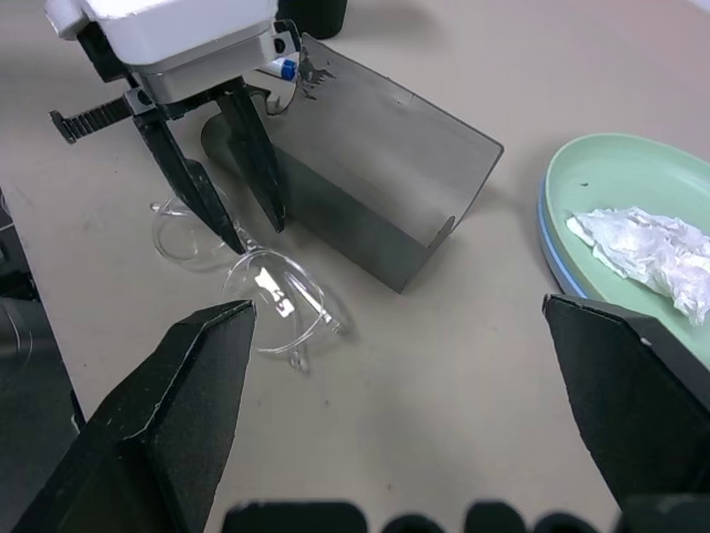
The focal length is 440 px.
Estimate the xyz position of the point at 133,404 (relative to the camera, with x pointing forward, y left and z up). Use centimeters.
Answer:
(6.1, 3.0, -1.9)

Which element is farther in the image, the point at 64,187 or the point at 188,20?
the point at 64,187

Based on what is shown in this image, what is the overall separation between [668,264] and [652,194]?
6.2cm

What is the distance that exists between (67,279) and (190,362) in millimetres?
191

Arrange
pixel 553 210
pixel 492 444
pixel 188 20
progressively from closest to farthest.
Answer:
pixel 188 20 < pixel 492 444 < pixel 553 210

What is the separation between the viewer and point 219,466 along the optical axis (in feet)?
0.26

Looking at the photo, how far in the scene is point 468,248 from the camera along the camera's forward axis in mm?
264

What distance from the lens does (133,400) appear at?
6.2cm

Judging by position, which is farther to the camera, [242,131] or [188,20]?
[242,131]

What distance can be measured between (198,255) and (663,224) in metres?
0.29

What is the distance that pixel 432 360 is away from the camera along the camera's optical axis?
22.6 centimetres

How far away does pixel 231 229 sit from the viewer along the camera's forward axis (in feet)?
0.73

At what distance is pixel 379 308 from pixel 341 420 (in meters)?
0.06

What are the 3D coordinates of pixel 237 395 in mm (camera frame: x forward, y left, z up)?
(91, 23, -27)

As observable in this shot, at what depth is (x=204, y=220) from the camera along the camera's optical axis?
215 millimetres

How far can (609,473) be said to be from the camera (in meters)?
0.08

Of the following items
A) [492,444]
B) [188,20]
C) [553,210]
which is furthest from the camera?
[553,210]

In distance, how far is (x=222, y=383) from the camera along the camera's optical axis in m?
0.08

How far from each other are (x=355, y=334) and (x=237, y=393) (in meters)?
0.14

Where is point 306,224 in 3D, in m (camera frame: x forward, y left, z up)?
(0.250, 0.024, 0.024)

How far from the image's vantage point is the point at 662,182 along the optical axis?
30.6 cm

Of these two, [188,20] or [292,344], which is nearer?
[188,20]

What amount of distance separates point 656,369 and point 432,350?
165 mm
